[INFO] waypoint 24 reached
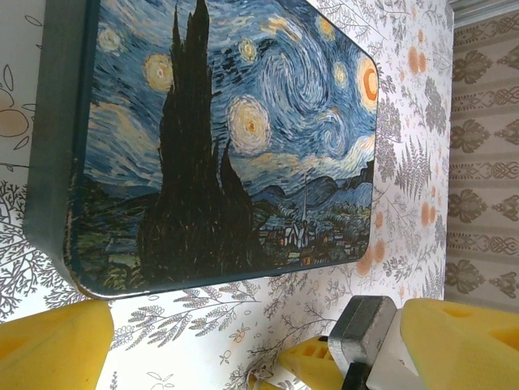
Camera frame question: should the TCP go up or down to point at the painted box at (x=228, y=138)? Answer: up
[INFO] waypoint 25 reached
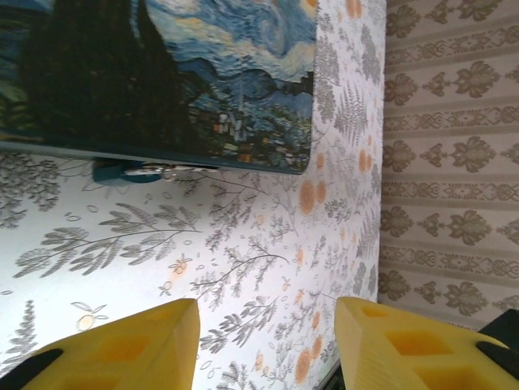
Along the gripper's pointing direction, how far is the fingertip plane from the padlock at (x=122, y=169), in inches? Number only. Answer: 2.6
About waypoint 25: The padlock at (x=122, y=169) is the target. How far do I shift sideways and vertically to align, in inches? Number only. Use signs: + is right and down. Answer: (-2.6, -0.8)
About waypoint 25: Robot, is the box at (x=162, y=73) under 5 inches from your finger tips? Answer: yes
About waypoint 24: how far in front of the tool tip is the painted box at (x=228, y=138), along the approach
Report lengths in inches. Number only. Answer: 1.8
